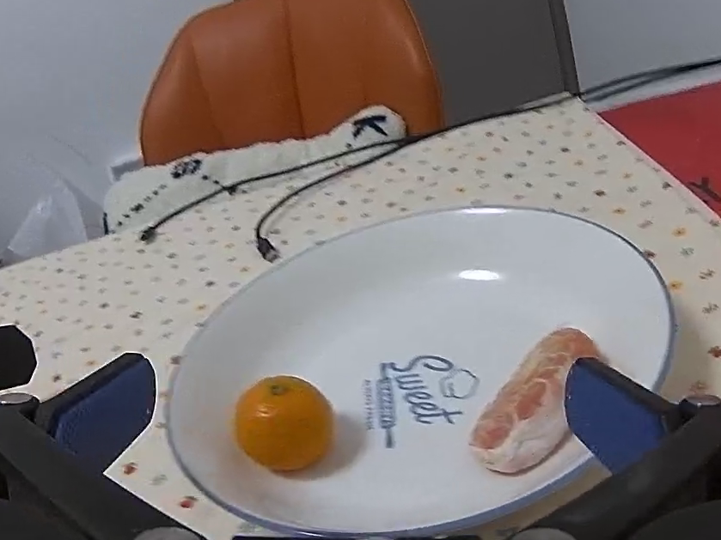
I need the width of the orange. A rough figure will do. Write numbers in words.

four centimetres

How far does the camera sit from the white plate? A rough figure will do. Write numbers in words.

thirty-one centimetres

distance from the orange at [284, 416] to the white plate at [422, 312]? A rough figure will do. Write numbers in words.

eleven centimetres

the depth at the orange? A rough figure will do. Write numbers in words.

twenty-three centimetres

